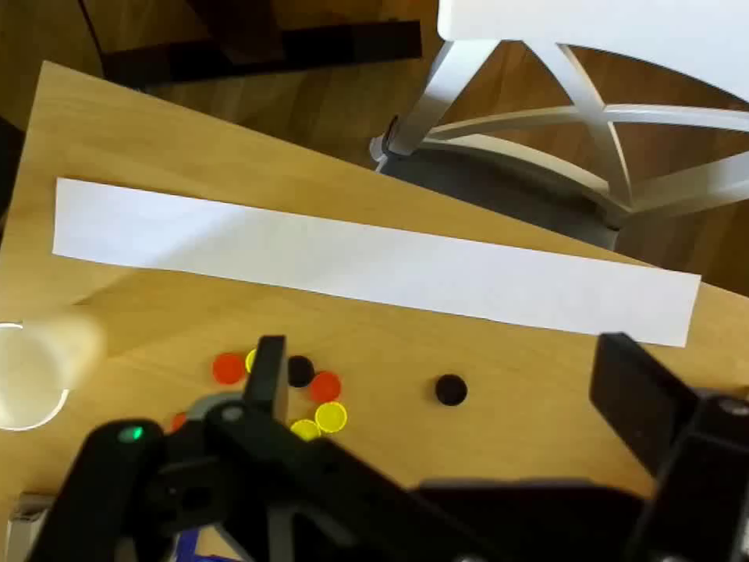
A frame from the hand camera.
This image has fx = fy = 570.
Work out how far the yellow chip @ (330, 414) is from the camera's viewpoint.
It's 586 millimeters away.
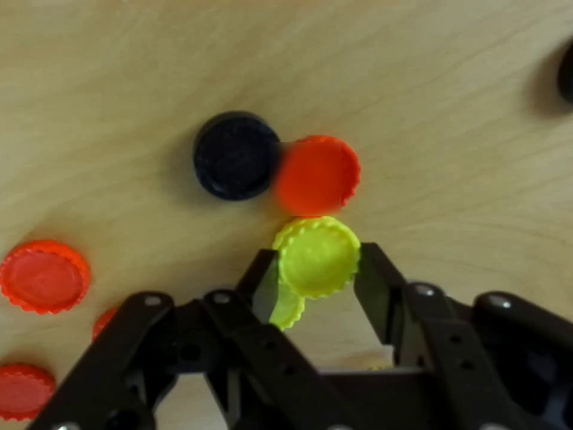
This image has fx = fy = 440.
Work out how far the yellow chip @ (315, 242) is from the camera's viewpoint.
It's 175 millimeters away.
